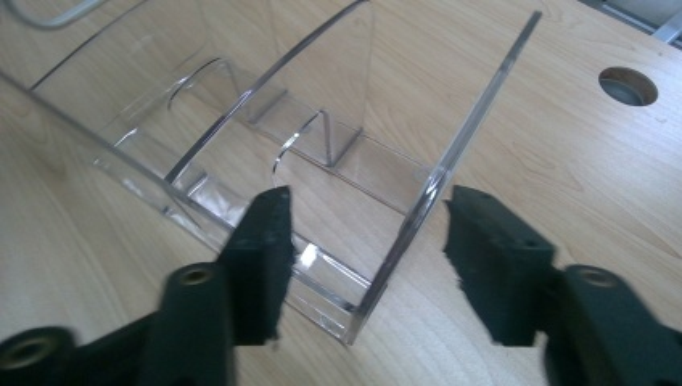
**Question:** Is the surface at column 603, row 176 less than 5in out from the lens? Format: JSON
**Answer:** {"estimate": false}

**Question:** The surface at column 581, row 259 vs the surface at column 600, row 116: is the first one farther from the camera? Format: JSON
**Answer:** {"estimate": false}

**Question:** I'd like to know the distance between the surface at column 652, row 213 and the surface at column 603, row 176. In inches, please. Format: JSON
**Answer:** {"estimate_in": 1.6}

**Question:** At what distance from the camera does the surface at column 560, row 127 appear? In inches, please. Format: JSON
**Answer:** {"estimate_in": 11.6}

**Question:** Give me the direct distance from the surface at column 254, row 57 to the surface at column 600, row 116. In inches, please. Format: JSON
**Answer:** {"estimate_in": 12.4}

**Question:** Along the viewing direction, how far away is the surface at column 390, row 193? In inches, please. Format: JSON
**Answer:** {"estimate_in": 10.3}

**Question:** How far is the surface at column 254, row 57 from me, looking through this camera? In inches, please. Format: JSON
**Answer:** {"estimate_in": 13.0}

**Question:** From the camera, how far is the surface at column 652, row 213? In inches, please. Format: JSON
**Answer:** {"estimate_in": 10.1}

